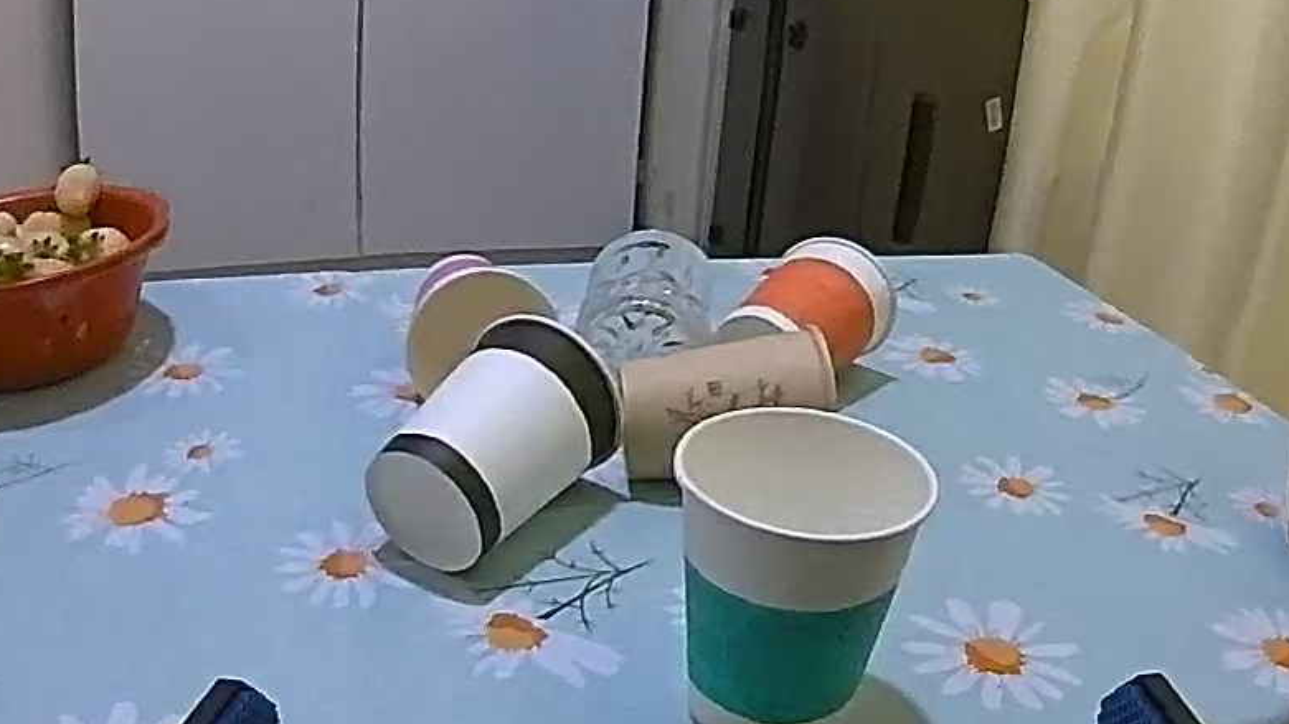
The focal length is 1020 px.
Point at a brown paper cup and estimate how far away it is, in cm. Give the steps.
Pixel: (675, 393)
Edges: (623, 425), (834, 379)
Apparent size = sqrt((834 - 623)**2 + (425 - 379)**2) = 216 px
True size ~ 9.0 cm
Depth = focal length * true size / apparent size = 1020 * 9.0 / 216 = 42.5 cm
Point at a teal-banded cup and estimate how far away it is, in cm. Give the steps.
Pixel: (822, 488)
Edges: (685, 537), (884, 618)
Apparent size = sqrt((884 - 685)**2 + (618 - 537)**2) = 215 px
True size ~ 6.1 cm
Depth = focal length * true size / apparent size = 1020 * 6.1 / 215 = 28.9 cm
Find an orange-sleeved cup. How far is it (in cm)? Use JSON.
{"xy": [832, 289], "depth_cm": 52.5}
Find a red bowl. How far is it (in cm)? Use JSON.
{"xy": [25, 333], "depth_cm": 43.2}
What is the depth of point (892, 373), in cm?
57.9
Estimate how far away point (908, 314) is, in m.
0.669
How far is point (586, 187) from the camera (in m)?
1.838
